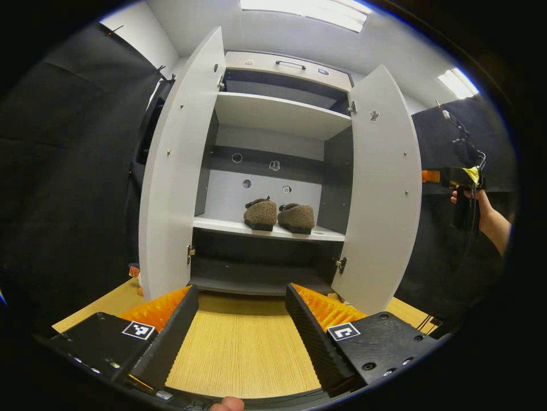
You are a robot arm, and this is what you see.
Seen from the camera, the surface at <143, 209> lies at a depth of 198 mm.
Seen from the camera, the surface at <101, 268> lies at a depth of 547 mm.
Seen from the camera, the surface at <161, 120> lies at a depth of 196 mm.
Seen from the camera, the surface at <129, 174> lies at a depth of 737 mm.
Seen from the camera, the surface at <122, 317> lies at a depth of 58 mm.
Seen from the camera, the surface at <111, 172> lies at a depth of 620 mm.
